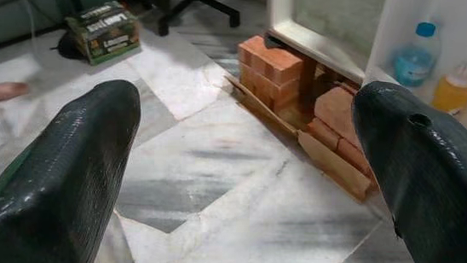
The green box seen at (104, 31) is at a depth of 132.0 centimeters.
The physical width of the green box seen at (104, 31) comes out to 24.7 centimeters.
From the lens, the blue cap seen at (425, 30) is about 59.3 centimeters away.
